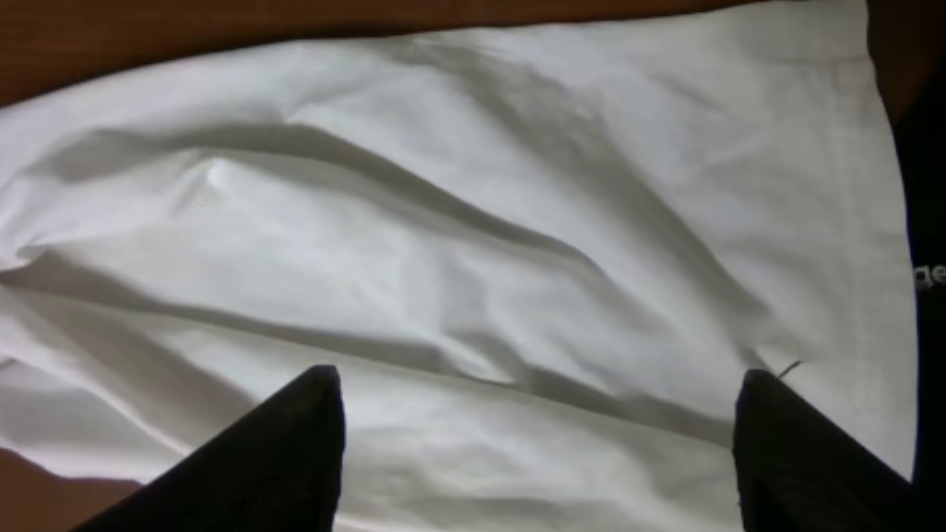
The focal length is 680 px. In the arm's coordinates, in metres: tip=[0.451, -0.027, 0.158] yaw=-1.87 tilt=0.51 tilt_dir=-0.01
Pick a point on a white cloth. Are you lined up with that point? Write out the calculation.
White cloth: at (550, 220)
Spot straight below the gripper: (612, 292)
Gap right in the picture ~ -0.024 m
Gap up in the picture ~ 0.028 m
Picture right, in the arm's axes = (cos(yaw), sin(yaw)) = (cos(-1.87), sin(-1.87)) = (-0.295, -0.956)
Picture up, in the arm's axes = (-sin(yaw), cos(yaw)) = (0.956, -0.295)
Move = gap right * picture right + gap up * picture up = -0.024 * (-0.295, -0.956) + 0.028 * (0.956, -0.295) = (0.034, 0.015) m
Target = tip + move = (0.451, -0.027) + (0.034, 0.015) = (0.485, -0.012) m
Distance to move = sqrt(0.034**2 + 0.015**2) = 0.037 m
Lined up (within 0.02 m)? 0.037 >= 0.02, so no
